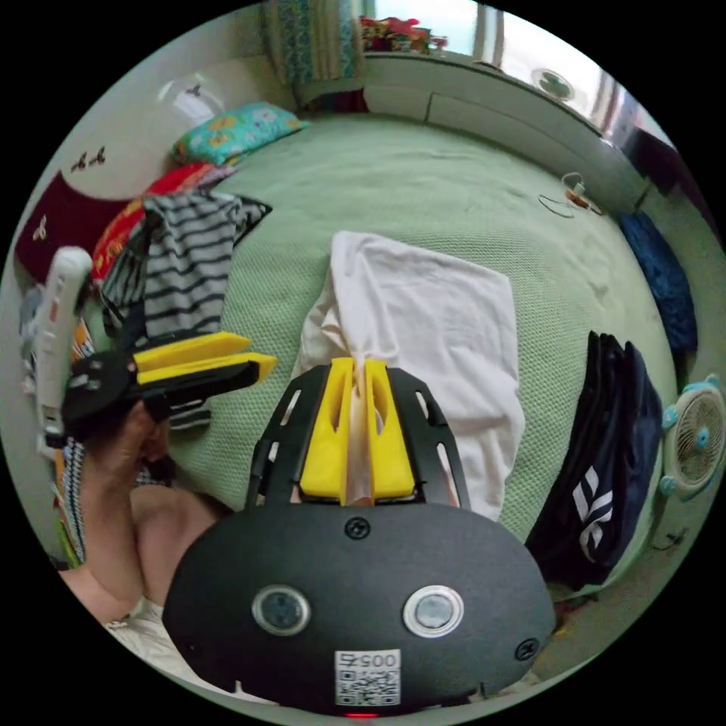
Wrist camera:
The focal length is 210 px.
Out of the spot at pixel 528,377 and the spot at pixel 505,249, which one is the farther away? Answer: the spot at pixel 505,249
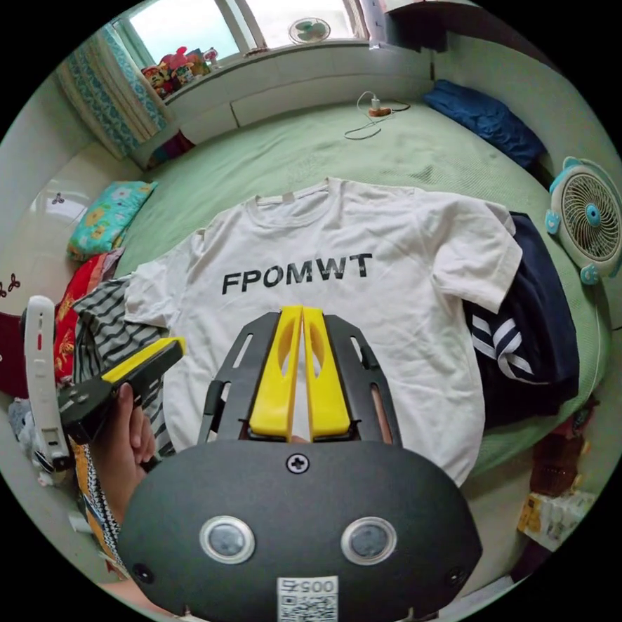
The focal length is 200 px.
Out of the spot at pixel 373,243 and the spot at pixel 166,210, which one is the farther away? Answer: the spot at pixel 166,210
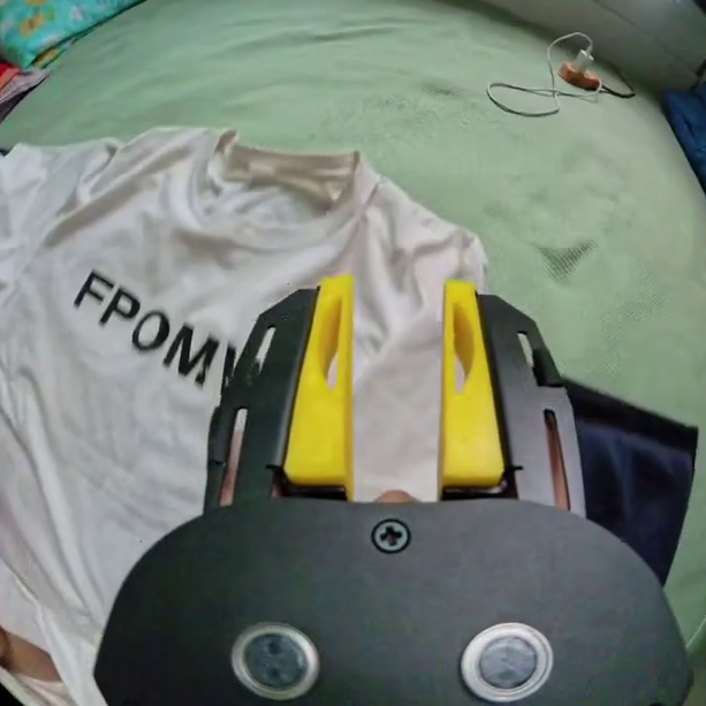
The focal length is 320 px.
Out of the spot at pixel 499,70 and the spot at pixel 143,111, which one is the farther away? Answer: the spot at pixel 499,70
